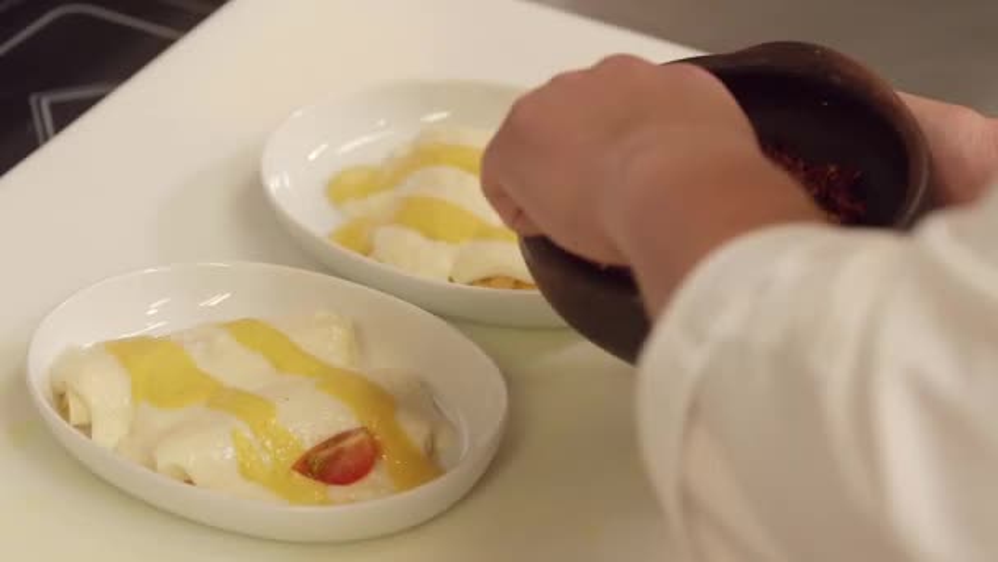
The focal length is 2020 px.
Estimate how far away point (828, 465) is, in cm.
60.1
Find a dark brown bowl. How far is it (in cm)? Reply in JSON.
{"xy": [793, 122], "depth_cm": 83.6}
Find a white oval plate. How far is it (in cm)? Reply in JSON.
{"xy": [274, 299], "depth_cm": 90.4}
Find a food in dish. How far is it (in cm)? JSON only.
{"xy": [258, 411], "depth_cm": 83.1}
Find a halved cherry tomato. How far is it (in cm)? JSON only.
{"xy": [340, 457], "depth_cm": 82.1}
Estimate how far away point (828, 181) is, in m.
0.817
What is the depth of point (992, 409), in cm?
58.3
